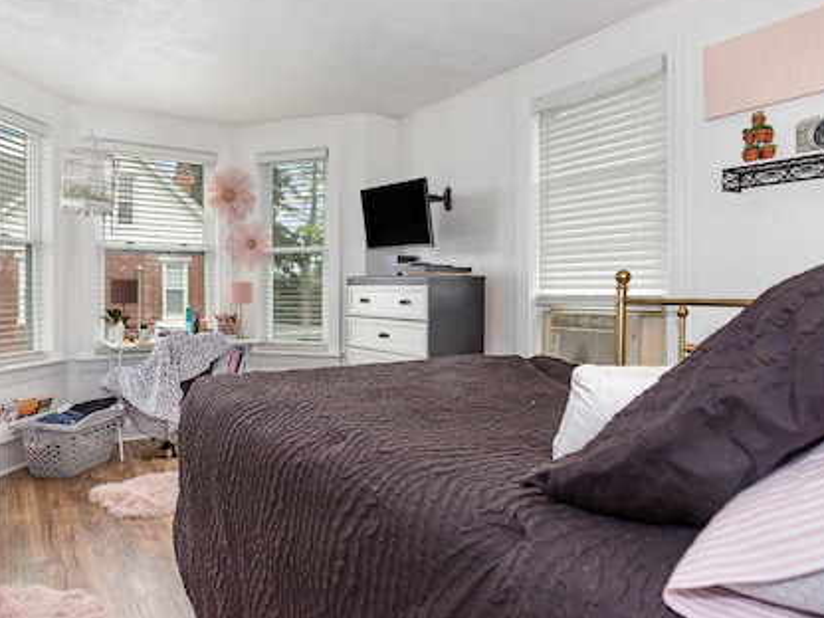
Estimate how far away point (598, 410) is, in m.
1.057
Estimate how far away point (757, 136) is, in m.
2.732
